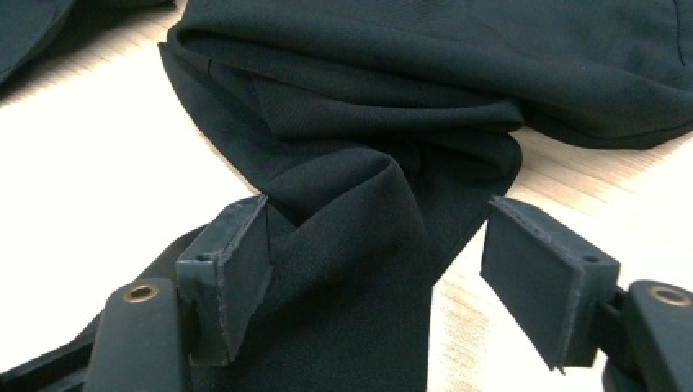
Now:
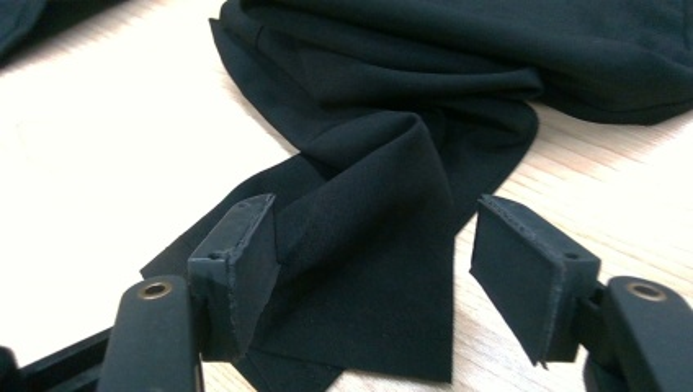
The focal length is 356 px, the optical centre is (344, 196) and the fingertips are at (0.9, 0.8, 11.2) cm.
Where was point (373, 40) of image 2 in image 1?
[334, 71]
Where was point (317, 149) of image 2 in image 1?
[281, 189]
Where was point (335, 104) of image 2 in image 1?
[298, 138]
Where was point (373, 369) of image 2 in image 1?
out of view
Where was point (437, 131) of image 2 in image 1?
[411, 166]
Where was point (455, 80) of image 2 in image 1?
[427, 114]
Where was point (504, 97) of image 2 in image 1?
[483, 129]
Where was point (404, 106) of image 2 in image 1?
[373, 140]
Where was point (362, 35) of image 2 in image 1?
[321, 65]
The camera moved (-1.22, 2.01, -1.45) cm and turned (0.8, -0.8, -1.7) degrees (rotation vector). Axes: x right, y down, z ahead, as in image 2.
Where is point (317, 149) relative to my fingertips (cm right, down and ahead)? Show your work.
Match in image 1: (281, 189)
Lens distortion: small
Corrected for the turn = (281, 189) rotated by (-0.8, 0.8, 1.7) degrees = (286, 192)
Shift in y = 192 − 149 = 43 px
Pixels from centre = 192 − 196 = -4 px
Depth = (focal length × move down − pixels from centre × move ahead) ÷ shift = (356 × 2.01 − (-4) × (-1.45)) ÷ 43 = (715.56 − 5.8) ÷ 43 = 709.76 ÷ 43 = 16.5 cm
Right of the camera = (x − centre x) × depth ÷ focal length = (317 − 344) × 16.5 ÷ 356 = -1.3 cm
Down from the camera = (y − centre y) × depth ÷ focal length = (149 − 196) × 16.5 ÷ 356 = -2.2 cm
Offset = (right, down, depth) − fingertips = (-1.3, -2.2, 16.5) − (0.9, 0.8, 11.2) = (-2.2, -3.0, 5.3) cm
Between the fingers? no
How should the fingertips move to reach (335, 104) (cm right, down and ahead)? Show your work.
Match in image 1: (298, 138)
Lens distortion: small
Corrected for the turn = (298, 138) rotated by (-0.8, 0.8, 1.7) degrees = (305, 142)
Shift in y = 142 − 104 = 38 px
Pixels from centre = 142 − 196 = -54 px
Depth = (focal length × move down − pixels from centre × move ahead) ÷ shift = (356 × 2.01 − (-54) × (-1.45)) ÷ 38 = (715.56 − 78.3) ÷ 38 = 637.26 ÷ 38 = 16.8 cm
Right of the camera = (x − centre x) × depth ÷ focal length = (335 − 344) × 16.8 ÷ 356 = -0.4 cm
Down from the camera = (y − centre y) × depth ÷ focal length = (104 − 196) × 16.8 ÷ 356 = -4.3 cm
Offset = (right, down, depth) − fingertips = (-0.4, -4.3, 16.8) − (0.9, 0.8, 11.2) = (-1.3, -5.1, 5.6) cm
Between the fingers? no
